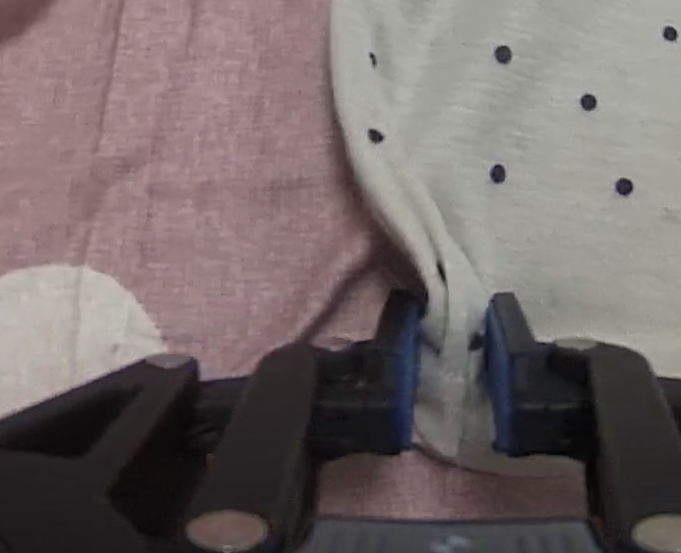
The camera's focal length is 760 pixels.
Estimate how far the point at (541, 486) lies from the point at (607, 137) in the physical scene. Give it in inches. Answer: 3.2 inches.
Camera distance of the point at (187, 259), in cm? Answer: 17.3 centimeters.
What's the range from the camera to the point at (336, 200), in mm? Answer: 172 millimeters.
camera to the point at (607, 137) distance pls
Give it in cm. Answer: 16.8 centimeters.
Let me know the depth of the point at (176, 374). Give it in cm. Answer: 10.0 centimeters.
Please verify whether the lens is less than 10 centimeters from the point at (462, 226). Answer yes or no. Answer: No.
